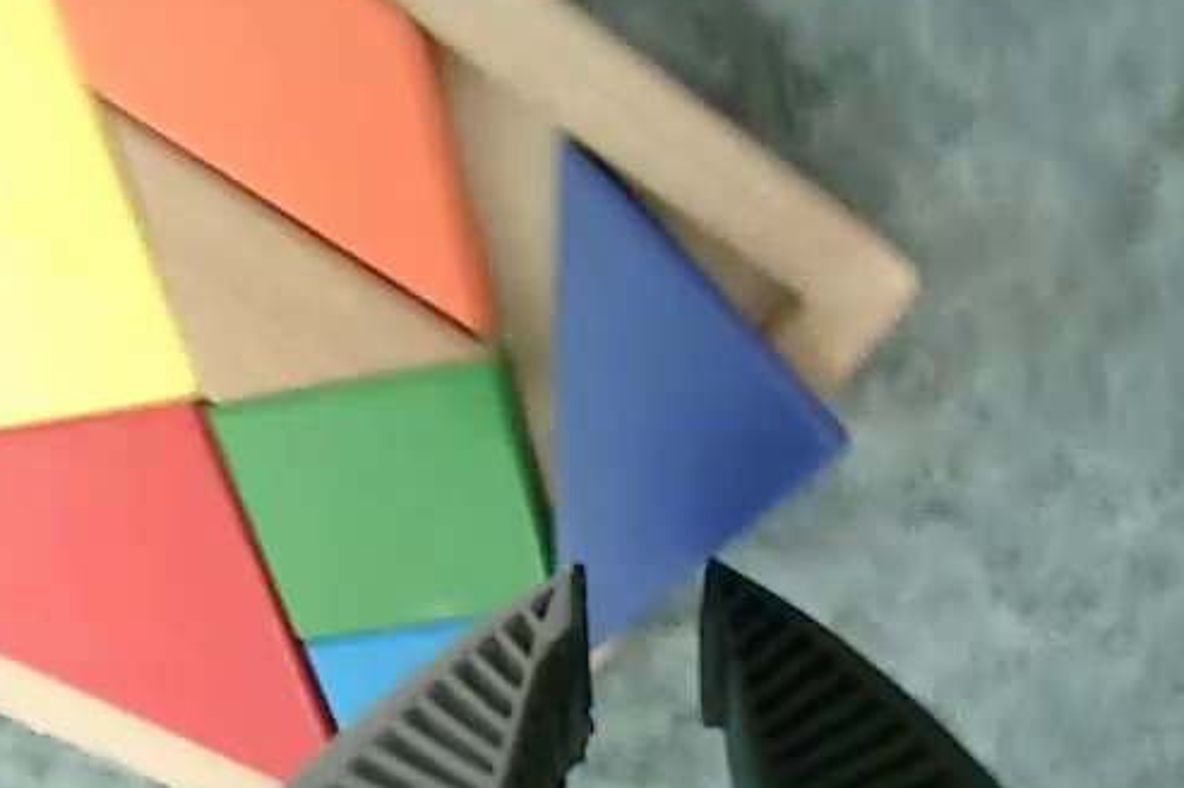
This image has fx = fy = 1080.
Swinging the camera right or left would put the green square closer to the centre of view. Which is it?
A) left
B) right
A) left

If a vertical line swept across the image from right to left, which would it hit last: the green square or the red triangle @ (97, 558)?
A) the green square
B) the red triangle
B) the red triangle

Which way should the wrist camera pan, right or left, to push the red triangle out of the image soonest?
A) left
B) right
B) right

